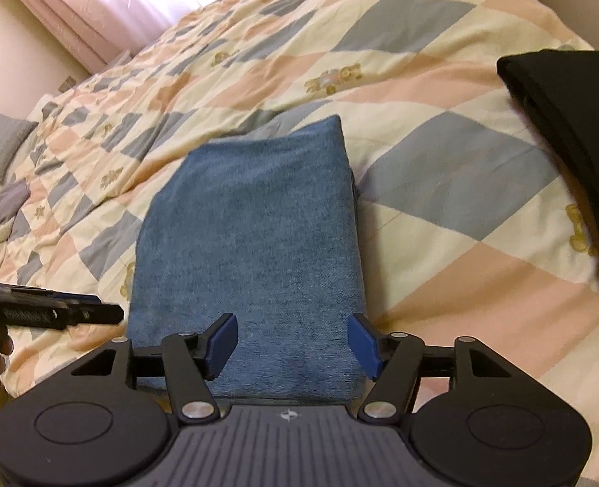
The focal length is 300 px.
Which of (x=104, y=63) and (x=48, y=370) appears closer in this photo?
(x=48, y=370)

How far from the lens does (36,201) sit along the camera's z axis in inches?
29.00

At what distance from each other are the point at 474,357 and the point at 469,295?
13.6cm

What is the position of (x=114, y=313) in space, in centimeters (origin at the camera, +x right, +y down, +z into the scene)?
(-15.3, 5.8, 21.7)

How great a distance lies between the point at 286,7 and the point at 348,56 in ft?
1.351

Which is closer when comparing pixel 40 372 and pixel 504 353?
pixel 504 353

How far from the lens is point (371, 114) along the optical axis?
29.8 cm

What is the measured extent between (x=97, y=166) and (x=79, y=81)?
6.003ft

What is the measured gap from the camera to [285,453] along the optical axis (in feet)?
0.144

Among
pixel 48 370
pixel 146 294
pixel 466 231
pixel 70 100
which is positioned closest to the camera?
pixel 466 231

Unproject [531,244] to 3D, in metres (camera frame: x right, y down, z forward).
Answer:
(0.177, 0.000, 0.183)

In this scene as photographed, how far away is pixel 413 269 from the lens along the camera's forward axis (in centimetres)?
22.0

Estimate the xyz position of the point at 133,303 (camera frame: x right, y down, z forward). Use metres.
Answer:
(-0.180, 0.065, 0.294)

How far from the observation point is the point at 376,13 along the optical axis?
13.65 inches

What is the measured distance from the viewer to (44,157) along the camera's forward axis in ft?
2.796

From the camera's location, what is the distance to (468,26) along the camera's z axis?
279 millimetres

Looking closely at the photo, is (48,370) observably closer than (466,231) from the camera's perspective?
No

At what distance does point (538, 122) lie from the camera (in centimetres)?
19.1

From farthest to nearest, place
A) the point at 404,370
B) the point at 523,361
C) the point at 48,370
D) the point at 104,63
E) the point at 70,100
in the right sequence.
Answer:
1. the point at 104,63
2. the point at 70,100
3. the point at 48,370
4. the point at 523,361
5. the point at 404,370

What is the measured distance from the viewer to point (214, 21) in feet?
2.530

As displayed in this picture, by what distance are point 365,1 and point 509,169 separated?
351 mm

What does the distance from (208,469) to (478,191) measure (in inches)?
10.02

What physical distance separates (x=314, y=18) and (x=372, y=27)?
0.127 meters
